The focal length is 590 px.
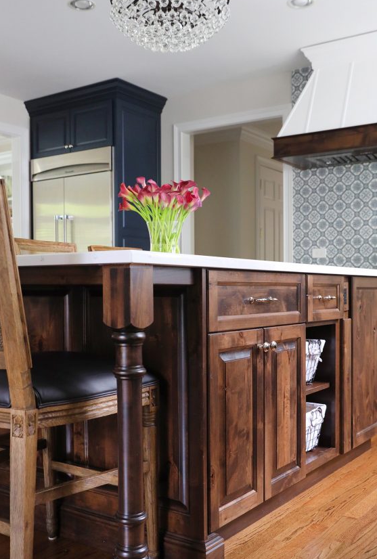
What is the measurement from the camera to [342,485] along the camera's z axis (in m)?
2.29

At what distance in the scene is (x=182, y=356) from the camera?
156cm

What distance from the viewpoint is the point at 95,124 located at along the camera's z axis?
5.27 meters

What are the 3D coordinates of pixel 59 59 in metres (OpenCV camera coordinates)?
(-1.00, -1.71, 4.65)

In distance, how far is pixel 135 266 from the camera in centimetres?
131

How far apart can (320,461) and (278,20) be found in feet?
9.74

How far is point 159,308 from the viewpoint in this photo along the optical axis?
1.61m

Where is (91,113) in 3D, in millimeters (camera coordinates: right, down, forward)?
(-867, -1487, 5316)

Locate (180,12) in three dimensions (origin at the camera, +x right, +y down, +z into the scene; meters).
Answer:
(-0.04, -1.21, 2.70)

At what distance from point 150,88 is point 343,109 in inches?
73.3

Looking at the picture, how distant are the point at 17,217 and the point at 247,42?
273 cm

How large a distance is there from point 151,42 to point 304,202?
2208mm

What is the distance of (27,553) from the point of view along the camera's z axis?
4.14 ft

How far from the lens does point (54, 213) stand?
5.55 meters

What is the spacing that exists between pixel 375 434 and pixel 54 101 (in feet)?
13.8

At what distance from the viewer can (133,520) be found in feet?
4.36

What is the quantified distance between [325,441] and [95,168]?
359cm

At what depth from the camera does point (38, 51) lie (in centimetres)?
448

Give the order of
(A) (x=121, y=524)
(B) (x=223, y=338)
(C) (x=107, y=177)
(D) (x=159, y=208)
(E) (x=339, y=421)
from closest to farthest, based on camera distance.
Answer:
(A) (x=121, y=524) < (B) (x=223, y=338) < (D) (x=159, y=208) < (E) (x=339, y=421) < (C) (x=107, y=177)

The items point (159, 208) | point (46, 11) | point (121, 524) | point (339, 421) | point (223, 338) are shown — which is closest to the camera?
point (121, 524)

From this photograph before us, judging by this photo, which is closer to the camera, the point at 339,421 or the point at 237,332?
the point at 237,332

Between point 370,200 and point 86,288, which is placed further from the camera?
point 370,200

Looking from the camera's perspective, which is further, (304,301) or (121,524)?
(304,301)
